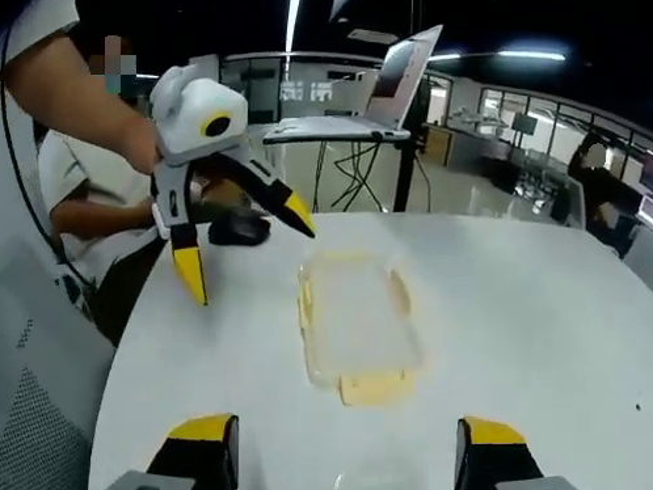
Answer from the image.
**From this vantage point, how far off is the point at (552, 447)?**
12.6 cm.

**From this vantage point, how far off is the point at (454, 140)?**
393.6 cm.

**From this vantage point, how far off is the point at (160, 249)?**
60.7 cm.

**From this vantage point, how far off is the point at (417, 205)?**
262.3 cm.

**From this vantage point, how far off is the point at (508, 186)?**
372.4 cm.

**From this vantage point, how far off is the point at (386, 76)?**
59.5 cm.

